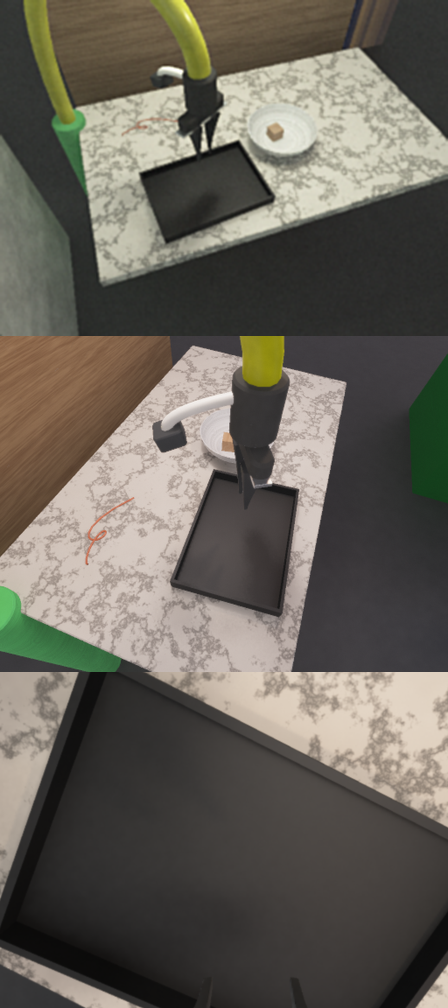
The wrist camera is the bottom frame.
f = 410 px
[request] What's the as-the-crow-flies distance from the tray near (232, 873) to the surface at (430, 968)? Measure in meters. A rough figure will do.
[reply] 0.15
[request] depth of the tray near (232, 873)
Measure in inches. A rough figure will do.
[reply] 11
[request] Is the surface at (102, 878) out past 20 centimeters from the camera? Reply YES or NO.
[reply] YES
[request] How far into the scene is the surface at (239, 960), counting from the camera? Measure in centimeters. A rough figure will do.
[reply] 30
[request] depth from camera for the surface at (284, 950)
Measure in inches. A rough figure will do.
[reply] 12
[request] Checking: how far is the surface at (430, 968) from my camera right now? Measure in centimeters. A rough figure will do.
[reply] 27
